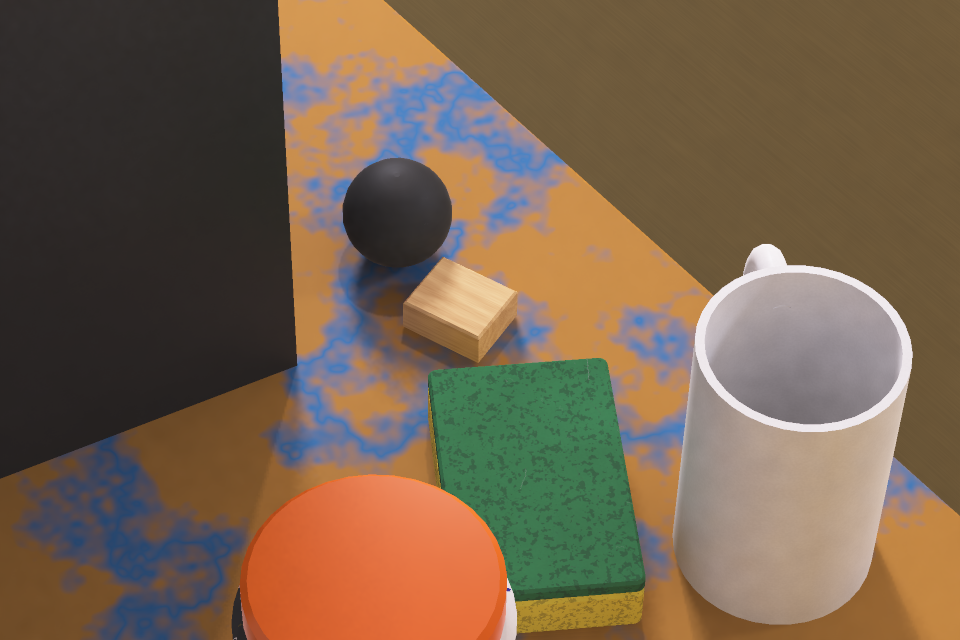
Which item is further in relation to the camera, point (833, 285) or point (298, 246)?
point (298, 246)

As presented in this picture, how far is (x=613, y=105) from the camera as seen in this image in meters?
1.533

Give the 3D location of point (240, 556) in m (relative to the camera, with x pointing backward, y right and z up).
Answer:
(-0.951, -0.080, -0.079)

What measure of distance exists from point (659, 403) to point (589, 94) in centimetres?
57.2

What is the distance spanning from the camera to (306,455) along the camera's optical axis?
979 millimetres

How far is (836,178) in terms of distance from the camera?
1392 mm

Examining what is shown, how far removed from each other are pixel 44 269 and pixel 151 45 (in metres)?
0.092

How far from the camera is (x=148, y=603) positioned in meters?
0.938

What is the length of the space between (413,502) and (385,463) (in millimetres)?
193

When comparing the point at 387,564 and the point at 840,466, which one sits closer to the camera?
the point at 387,564

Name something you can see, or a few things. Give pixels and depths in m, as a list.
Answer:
- block (460, 309): 1.004 m
- mug (779, 482): 0.878 m

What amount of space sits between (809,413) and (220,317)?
0.202 metres

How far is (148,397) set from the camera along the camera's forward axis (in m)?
0.978

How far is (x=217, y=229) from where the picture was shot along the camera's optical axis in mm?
933

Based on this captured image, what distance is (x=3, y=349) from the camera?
3.032ft

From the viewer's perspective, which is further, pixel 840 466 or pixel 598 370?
pixel 598 370

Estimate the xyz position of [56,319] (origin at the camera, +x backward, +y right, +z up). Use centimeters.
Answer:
(-92.6, -13.9, 0.0)

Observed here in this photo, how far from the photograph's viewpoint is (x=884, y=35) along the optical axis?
1.302 m
